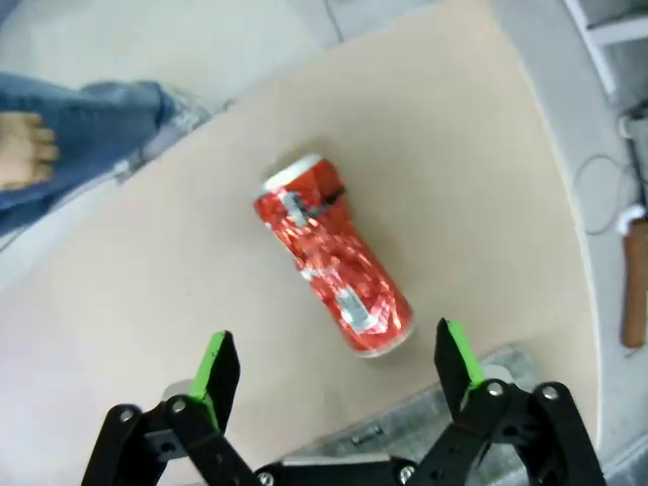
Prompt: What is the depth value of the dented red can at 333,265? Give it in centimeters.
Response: Close to 21.7 centimeters.

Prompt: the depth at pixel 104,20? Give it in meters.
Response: Maybe 0.925 meters.

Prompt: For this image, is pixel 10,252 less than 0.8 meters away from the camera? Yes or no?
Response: No.

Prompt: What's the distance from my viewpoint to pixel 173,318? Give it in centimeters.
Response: The depth is 27.7 centimeters.

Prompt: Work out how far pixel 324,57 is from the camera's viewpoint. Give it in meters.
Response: I'd say 0.222 meters.

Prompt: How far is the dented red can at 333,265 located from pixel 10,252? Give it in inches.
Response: ~62.3 inches

